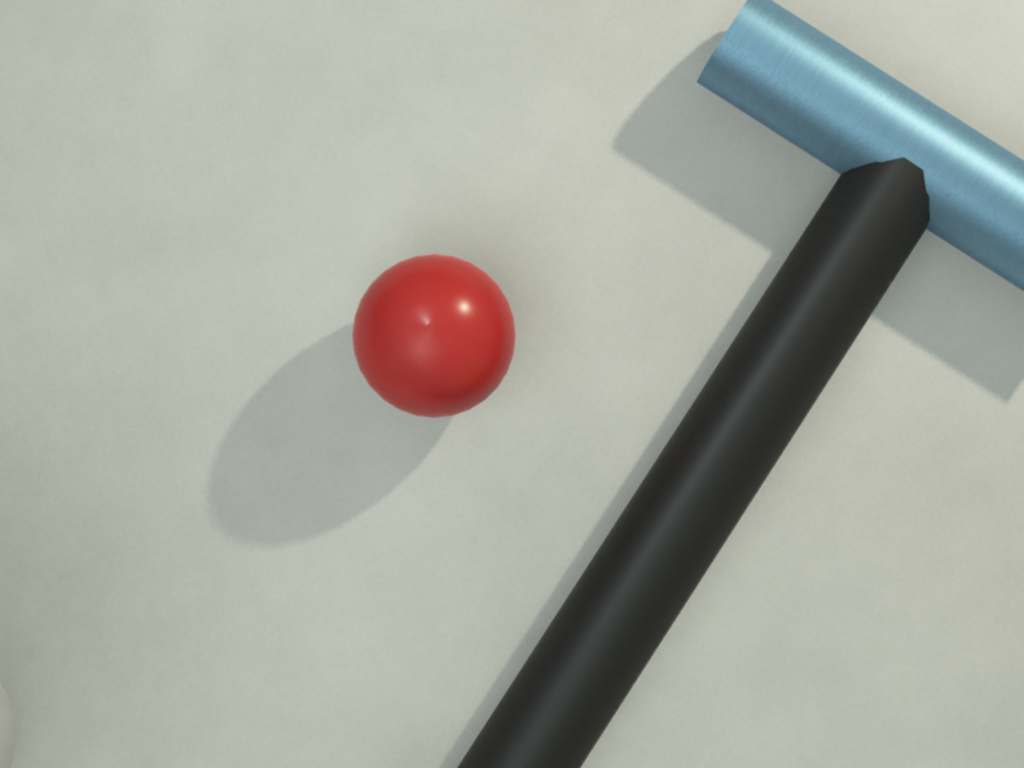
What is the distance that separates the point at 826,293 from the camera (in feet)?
1.379

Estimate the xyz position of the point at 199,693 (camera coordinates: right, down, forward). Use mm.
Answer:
(-78, 77, 439)

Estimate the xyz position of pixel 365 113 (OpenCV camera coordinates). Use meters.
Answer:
(-0.038, -0.069, 0.450)

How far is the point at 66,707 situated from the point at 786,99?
23.3 cm

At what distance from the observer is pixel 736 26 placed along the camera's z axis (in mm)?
424

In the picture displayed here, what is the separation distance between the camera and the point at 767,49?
42.4 centimetres

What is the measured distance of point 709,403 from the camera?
42.3cm

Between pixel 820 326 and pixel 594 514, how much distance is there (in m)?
0.074

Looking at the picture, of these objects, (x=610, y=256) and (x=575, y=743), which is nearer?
(x=575, y=743)

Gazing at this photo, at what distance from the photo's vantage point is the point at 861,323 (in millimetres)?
426

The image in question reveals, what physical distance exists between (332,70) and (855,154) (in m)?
0.134

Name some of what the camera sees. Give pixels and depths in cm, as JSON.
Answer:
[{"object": "ball", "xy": [434, 335], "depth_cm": 40.6}]

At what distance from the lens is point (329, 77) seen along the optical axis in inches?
17.73

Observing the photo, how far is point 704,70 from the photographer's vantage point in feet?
1.412

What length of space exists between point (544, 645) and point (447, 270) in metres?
0.093

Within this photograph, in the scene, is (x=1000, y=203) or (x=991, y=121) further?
(x=991, y=121)

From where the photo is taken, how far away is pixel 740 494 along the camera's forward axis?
420 mm

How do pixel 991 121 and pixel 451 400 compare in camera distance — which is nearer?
pixel 451 400
